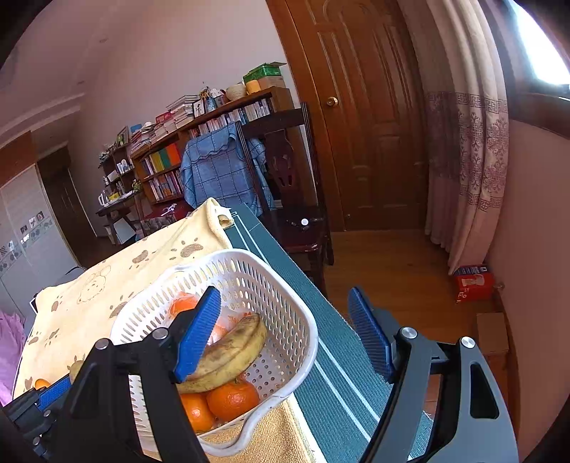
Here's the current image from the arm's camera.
> For the wooden chair @ (285, 170) and the banana @ (227, 356), which is farther from the camera?
wooden chair
> Need depth of pixel (231, 384) from the camera. Measure in mm. Roughly is fine.
126
> Say the depth of the basket @ (295, 313). Measure in mm. Roughly is fine.
139
> Looking at this photo, what's the depth of pixel (271, 252)? Measure in mm. Roughly is fine.
329
> Need depth of pixel (424, 139) from the camera. Measure in mm. Roughly is fine.
1047
> what's the real distance the basket @ (295, 313) to the wooden chair @ (285, 170)
Measure in mm. Roughly is fine.
1071
> Depth reading at pixel (324, 204)? Measure in mm. Roughly is fine.
1146
